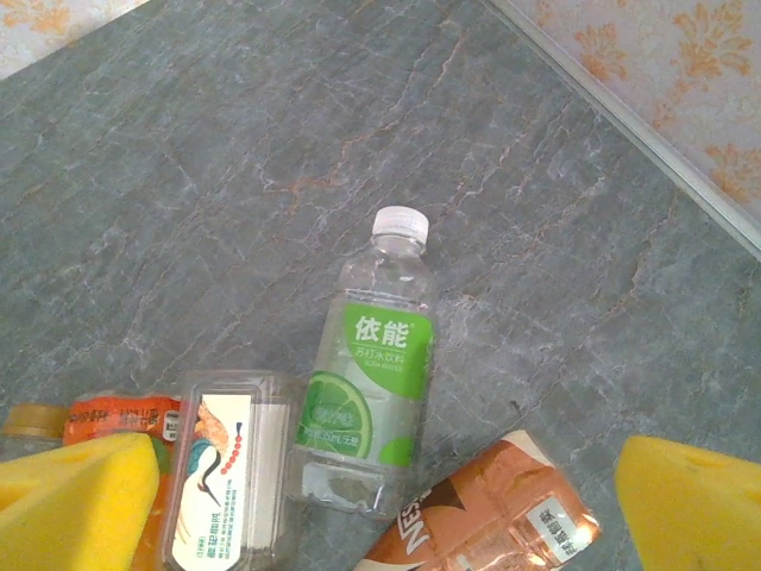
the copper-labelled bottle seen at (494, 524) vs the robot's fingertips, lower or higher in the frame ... lower
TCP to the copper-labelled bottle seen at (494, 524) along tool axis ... 59 millimeters
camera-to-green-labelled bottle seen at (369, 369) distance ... 223 millimeters
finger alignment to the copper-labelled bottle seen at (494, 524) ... 45 millimeters to the right; 101 millimeters down
